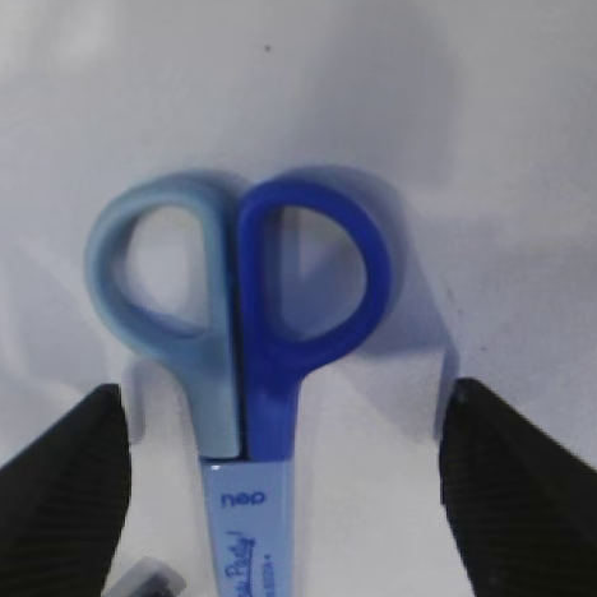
What up/down adjustment of the end effector, in its own frame, centers it on the scissors located at [240, 371]? [centimetres]
Answer: Up by 1.0 centimetres
Which way is the scissors located at [240, 371] from the fingertips, left or right, and how far? [centimetres]
Answer: Left by 0.7 centimetres
